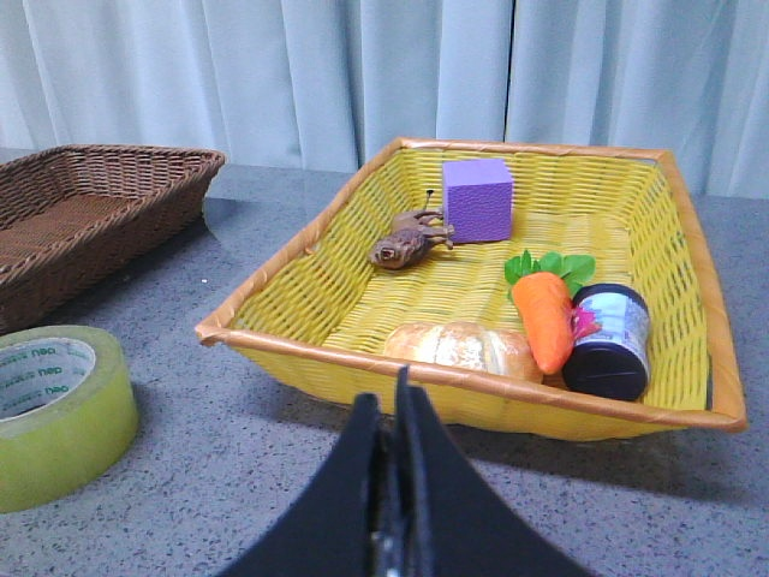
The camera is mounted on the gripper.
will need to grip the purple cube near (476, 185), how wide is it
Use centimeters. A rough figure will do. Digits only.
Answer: 6
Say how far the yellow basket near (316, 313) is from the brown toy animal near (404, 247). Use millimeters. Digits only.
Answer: 111
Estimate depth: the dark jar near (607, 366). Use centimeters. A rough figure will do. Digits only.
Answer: 35
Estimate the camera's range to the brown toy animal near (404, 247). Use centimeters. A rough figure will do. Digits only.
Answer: 51
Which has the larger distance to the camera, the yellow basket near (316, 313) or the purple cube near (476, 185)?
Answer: purple cube
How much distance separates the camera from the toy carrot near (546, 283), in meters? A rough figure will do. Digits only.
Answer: 0.41
